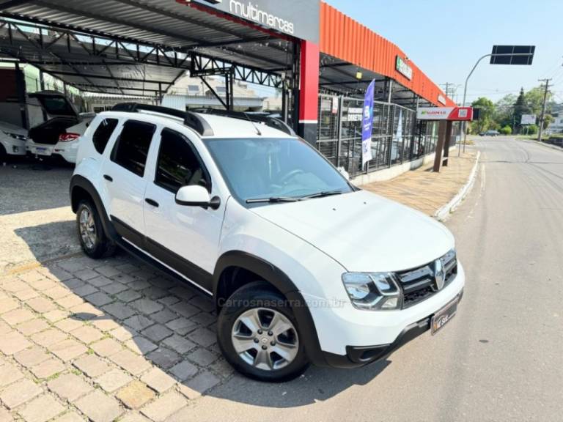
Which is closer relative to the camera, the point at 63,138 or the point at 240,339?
the point at 240,339

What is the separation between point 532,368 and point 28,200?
8195 millimetres

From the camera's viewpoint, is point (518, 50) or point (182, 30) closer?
point (182, 30)

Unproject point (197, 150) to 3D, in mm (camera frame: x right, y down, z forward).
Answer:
(-712, -513, 3279)

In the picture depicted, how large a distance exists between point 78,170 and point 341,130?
7.09 metres

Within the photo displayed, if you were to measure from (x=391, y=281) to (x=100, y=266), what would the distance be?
11.9 feet

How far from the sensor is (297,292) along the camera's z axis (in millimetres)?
2439

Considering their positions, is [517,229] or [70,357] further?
[517,229]

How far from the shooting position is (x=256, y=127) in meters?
3.96

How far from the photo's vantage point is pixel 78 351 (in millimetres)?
3049

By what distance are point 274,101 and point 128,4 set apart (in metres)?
43.6

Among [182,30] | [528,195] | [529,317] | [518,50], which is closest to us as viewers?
[529,317]

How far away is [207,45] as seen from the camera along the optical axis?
10977mm

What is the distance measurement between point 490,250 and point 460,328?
2.94 meters

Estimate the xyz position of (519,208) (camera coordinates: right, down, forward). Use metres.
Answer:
(5.99, -0.06, 9.74)

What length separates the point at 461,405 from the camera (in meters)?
2.67

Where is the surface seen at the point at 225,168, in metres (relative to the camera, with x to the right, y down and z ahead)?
(-0.46, -0.35, 3.19)

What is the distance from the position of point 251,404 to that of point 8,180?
31.0 ft

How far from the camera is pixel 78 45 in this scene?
1347 cm

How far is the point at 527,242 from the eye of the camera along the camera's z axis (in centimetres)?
662

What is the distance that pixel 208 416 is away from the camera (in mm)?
2486

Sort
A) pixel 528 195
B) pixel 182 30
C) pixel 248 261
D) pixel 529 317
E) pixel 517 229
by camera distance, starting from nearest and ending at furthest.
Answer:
pixel 248 261
pixel 529 317
pixel 517 229
pixel 182 30
pixel 528 195

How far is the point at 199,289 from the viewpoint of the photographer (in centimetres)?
330
